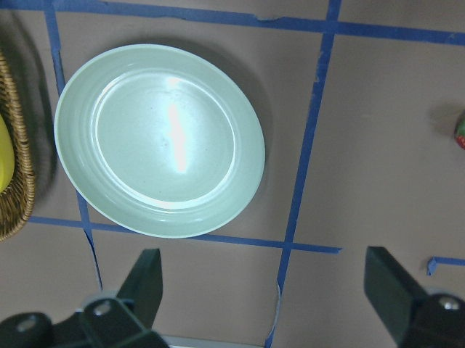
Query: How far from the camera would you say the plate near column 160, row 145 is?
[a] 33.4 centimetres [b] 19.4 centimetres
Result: a
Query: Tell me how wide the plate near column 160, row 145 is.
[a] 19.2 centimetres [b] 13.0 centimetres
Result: a
